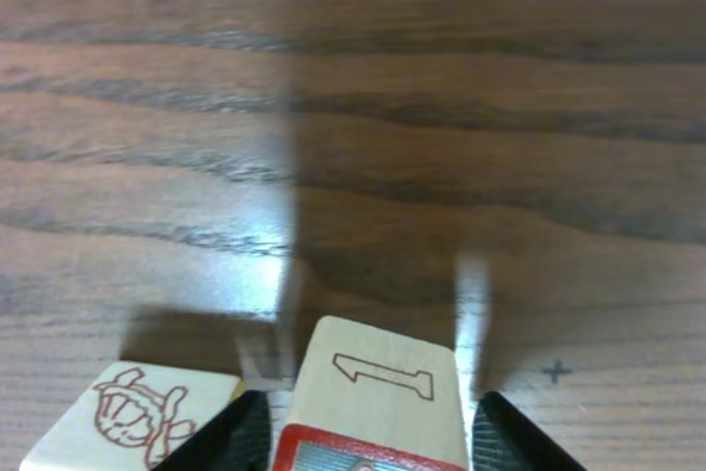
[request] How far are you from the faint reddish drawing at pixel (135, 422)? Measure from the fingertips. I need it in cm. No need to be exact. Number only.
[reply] 4
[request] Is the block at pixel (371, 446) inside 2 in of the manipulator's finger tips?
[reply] Yep.
